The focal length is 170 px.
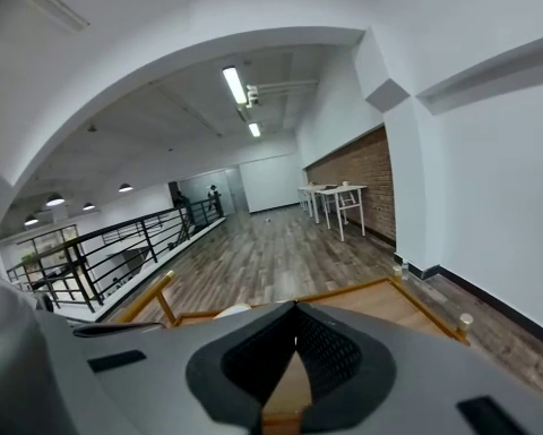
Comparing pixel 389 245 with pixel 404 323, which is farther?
pixel 389 245

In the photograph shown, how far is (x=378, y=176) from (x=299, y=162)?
13.795 ft

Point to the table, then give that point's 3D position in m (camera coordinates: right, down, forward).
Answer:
(395, 297), at (0.302, 0.201, 0.335)

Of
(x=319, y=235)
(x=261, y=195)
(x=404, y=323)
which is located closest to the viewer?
(x=404, y=323)

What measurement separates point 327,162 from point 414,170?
2.739 meters

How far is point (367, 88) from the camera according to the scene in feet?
3.672

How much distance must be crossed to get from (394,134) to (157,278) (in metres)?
3.643

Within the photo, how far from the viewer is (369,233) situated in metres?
2.318

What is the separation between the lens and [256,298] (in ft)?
5.130

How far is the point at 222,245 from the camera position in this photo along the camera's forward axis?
3.614 metres

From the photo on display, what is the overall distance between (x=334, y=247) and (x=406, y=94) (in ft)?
6.259

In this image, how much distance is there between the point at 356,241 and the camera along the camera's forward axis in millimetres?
2186

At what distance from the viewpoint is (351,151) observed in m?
2.406

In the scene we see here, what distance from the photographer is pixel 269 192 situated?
235.95 inches

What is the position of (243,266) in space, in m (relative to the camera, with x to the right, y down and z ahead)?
(-0.394, 0.683, 2.350)

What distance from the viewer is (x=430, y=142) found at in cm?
87.0

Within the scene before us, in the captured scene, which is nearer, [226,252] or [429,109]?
[429,109]

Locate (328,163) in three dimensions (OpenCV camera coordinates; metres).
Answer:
(1.247, -1.206, 3.572)
